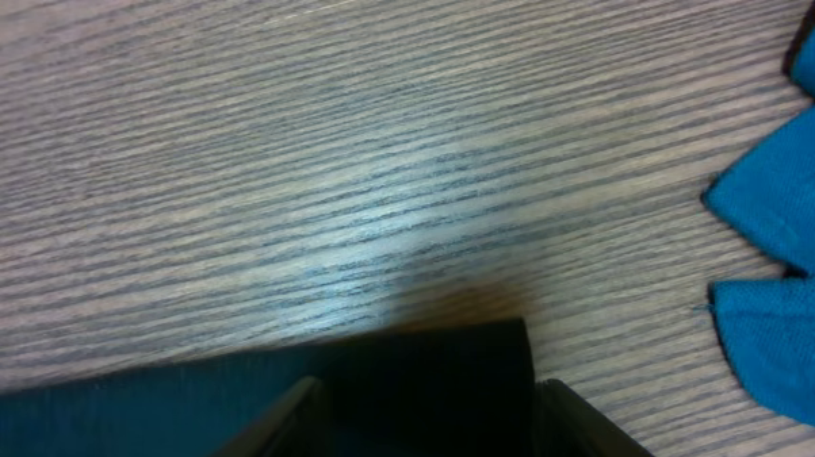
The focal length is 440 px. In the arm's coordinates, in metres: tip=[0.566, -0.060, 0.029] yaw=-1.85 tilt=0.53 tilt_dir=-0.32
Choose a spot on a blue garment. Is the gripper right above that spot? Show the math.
Blue garment: pixel (789, 195)
Going straight down, the gripper lands at: (427, 373)
Offset right in the picture ~ 0.104 m
Offset up in the picture ~ 0.052 m
Picture right, in the arm's axes = (cos(yaw), sin(yaw)) = (cos(-1.85), sin(-1.85)) = (-0.276, -0.961)
Picture up, in the arm's axes = (-sin(yaw), cos(yaw)) = (0.961, -0.276)
Move = offset right * picture right + offset up * picture up = 0.104 * (-0.276, -0.961) + 0.052 * (0.961, -0.276) = (0.021, -0.114) m
New position = tip + move = (0.566, -0.060) + (0.021, -0.114) = (0.587, -0.174) m
Distance to move = sqrt(0.021**2 + (-0.114)**2) = 0.116 m
Lined up (within 0.02 m)? 0.116 >= 0.02, so no
